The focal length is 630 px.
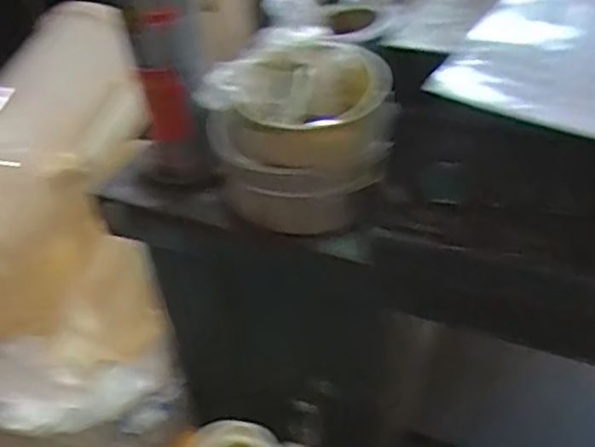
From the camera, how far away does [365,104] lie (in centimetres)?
46.2

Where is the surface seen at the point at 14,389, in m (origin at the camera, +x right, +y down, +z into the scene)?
(-0.321, 0.188, 0.711)

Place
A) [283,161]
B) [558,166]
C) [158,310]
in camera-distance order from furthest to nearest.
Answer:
[158,310], [283,161], [558,166]

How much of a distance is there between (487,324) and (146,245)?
331mm

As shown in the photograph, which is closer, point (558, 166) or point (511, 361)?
point (558, 166)

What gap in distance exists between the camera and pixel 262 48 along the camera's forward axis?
48.9 centimetres

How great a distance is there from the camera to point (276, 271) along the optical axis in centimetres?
54.1

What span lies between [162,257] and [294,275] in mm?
159

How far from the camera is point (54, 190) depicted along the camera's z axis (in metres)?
0.61

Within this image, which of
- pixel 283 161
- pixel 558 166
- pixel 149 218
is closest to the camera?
pixel 558 166

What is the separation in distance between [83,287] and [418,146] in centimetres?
42.3

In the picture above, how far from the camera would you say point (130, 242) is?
62.0cm

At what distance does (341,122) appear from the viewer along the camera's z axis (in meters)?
0.46

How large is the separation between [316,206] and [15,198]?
309mm

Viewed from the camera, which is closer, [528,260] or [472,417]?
[528,260]

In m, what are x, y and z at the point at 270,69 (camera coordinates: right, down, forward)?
(-0.020, -0.117, 0.478)

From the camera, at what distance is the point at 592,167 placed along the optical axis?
38.6 cm

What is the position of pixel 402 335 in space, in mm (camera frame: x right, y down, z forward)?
(161, 172, 961)

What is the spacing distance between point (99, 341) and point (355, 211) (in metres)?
0.42

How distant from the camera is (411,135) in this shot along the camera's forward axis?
1.481ft

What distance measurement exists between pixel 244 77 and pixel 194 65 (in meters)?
0.07

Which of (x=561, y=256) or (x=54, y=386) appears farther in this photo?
(x=54, y=386)

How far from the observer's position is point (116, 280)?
68.2cm
